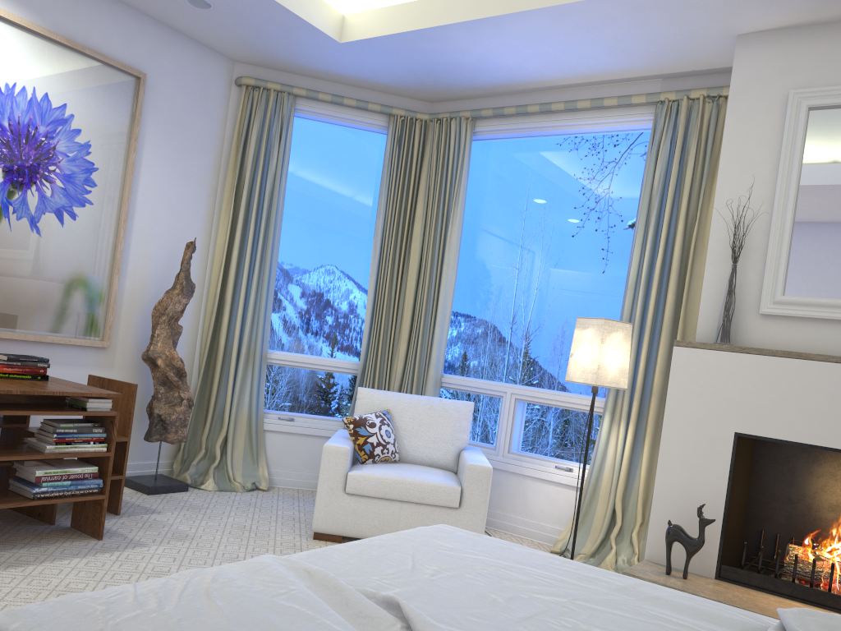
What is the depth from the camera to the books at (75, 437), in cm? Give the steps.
Edge pixels: (34, 435), (104, 440)
True span across the view ≈ 27.9 cm
Span in pixels = √((104 - 34)² + (440 - 435)²) = 70 px
Focal length ≈ 730 px
Distance = focal length · true span / span in pixels = 730 · 27.9 / 70 = 291.0 cm
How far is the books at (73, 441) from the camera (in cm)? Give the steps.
Edge pixels: (39, 440), (105, 441)
True span across the view ≈ 26.3 cm
Span in pixels = √((105 - 39)² + (441 - 440)²) = 66 px
Distance = focal length · true span / span in pixels = 730 · 26.3 / 66 = 290.9 cm
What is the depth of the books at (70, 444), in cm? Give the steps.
Edge pixels: (26, 443), (106, 446)
True span across the view ≈ 32.1 cm
Span in pixels = √((106 - 26)² + (446 - 443)²) = 80 px
Distance = focal length · true span / span in pixels = 730 · 32.1 / 80 = 292.9 cm
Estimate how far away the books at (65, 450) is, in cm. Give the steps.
Edge pixels: (27, 446), (106, 451)
True span across the view ≈ 31.6 cm
Span in pixels = √((106 - 27)² + (451 - 446)²) = 79 px
Distance = focal length · true span / span in pixels = 730 · 31.6 / 79 = 292.0 cm
